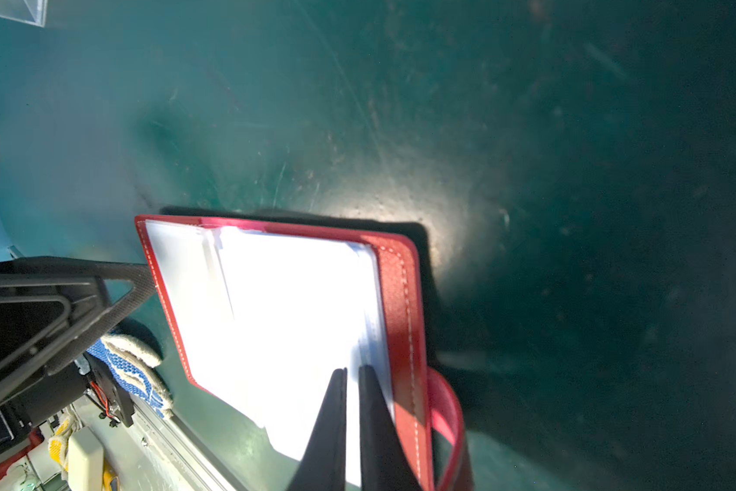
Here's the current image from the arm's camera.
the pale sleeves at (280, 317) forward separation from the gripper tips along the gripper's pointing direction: 0.020m
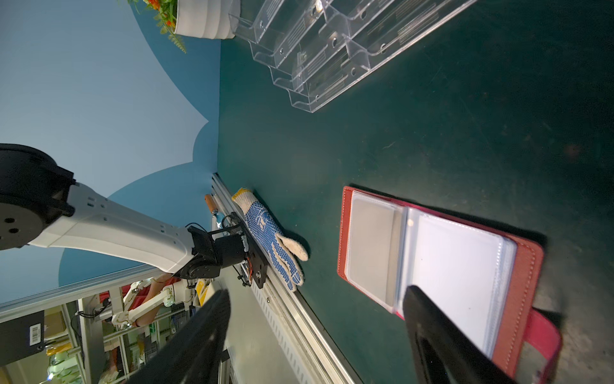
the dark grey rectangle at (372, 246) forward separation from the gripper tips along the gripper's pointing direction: 0.106m
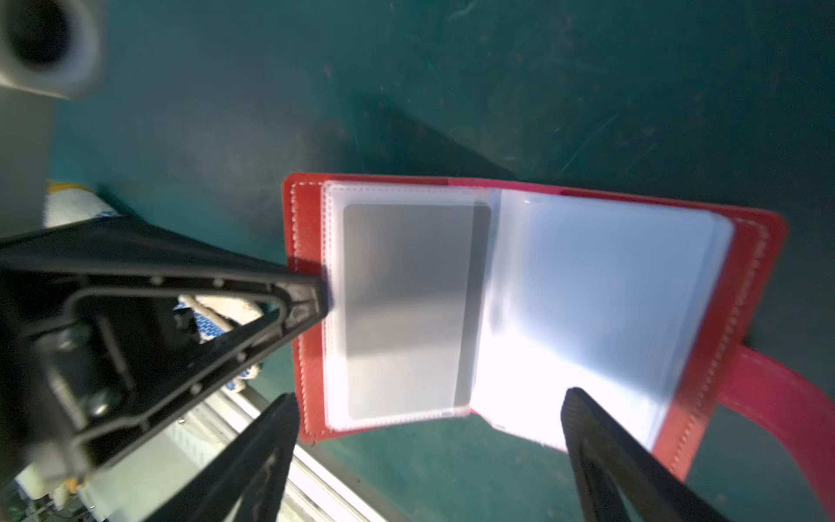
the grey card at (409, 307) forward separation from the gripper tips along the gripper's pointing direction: 0.027m
